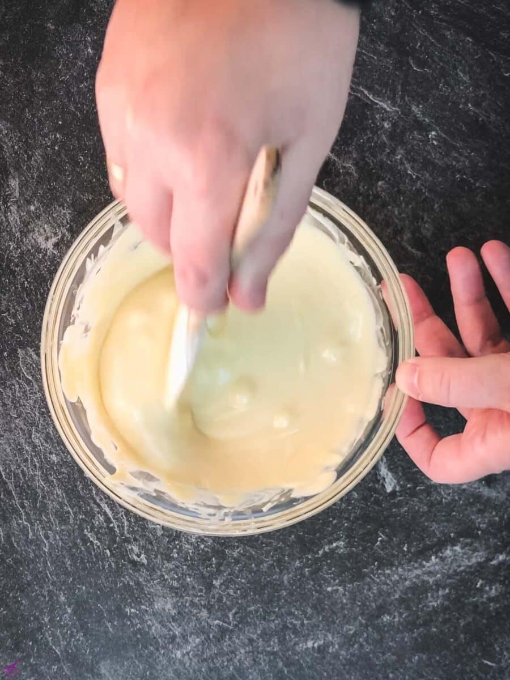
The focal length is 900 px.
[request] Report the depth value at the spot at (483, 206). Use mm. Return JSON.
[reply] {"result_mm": 576}
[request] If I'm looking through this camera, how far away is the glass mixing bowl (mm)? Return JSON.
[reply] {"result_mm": 557}
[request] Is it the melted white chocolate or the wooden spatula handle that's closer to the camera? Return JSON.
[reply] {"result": "wooden spatula handle"}
